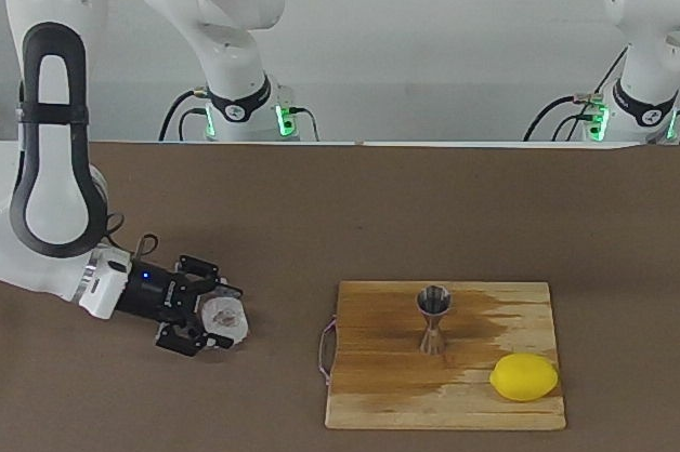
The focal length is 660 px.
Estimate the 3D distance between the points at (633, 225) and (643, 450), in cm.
40.3
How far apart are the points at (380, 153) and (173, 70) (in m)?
0.94
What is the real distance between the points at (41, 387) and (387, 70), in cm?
126.1
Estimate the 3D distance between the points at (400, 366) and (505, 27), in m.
1.16
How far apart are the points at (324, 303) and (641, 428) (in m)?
0.50
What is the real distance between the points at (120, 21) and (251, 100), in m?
0.72
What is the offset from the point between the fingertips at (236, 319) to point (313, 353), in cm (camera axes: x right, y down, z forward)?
11.8, 4.9, -1.4
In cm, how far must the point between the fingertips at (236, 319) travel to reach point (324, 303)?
13.3
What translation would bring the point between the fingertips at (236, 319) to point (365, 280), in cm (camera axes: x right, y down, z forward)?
18.8, -5.7, 5.2
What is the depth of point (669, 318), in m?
1.03
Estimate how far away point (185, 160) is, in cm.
121.8
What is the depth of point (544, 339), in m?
0.99
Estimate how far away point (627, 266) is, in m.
1.09
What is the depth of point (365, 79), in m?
1.91
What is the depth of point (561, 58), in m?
1.85
